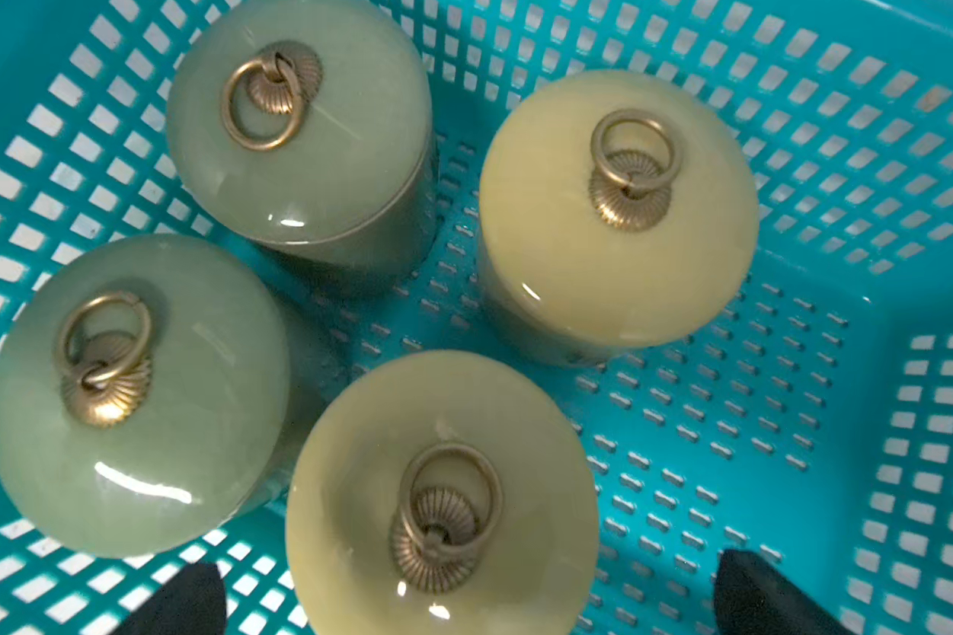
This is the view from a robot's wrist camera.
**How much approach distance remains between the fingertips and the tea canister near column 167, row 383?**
4 cm.

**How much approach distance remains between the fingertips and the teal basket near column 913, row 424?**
10 cm.

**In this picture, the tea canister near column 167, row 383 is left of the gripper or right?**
Left.

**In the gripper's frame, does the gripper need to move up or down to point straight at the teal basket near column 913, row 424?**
Down.

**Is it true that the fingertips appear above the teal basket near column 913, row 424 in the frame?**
No.

